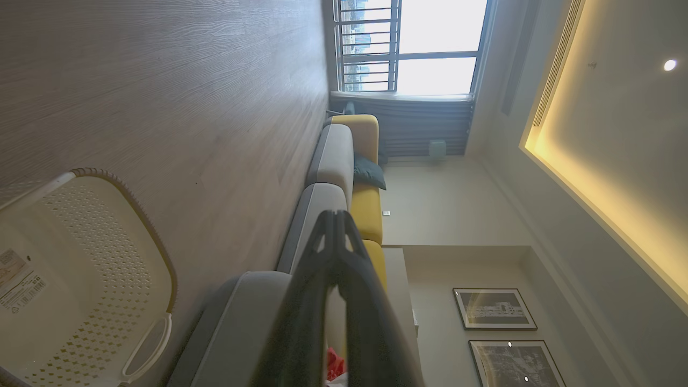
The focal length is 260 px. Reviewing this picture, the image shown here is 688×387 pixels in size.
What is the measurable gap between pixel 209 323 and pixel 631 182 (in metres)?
3.299

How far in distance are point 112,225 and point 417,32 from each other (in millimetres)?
4099

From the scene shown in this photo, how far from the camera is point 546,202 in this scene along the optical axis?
2858 mm

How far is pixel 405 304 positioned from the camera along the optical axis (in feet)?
6.706

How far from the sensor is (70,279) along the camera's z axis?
1.345 feet

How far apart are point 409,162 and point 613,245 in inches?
94.09

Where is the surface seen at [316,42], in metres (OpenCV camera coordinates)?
(-0.252, -1.448, 2.638)

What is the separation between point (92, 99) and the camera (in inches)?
18.32

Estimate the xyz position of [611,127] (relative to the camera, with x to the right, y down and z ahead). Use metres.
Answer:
(2.582, -0.556, 2.385)

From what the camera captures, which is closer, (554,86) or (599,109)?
(599,109)

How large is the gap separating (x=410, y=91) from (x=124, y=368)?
13.686ft

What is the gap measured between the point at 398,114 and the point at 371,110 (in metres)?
0.392

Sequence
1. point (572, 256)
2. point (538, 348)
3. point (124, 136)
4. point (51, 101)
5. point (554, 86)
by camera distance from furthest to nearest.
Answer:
point (554, 86)
point (572, 256)
point (538, 348)
point (124, 136)
point (51, 101)

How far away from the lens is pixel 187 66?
2.388 feet

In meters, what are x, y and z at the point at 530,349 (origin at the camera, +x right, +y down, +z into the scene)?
(1.541, 1.342, 2.066)

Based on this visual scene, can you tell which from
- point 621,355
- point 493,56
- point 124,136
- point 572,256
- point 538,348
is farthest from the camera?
point 493,56

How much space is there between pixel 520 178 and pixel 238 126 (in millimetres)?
3536

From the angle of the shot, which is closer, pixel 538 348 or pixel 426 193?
pixel 538 348

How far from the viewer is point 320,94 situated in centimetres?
284.8

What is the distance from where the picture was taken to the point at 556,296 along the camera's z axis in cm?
229.2

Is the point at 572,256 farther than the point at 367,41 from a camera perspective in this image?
No

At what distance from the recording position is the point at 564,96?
9.636ft

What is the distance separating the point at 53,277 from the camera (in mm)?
386
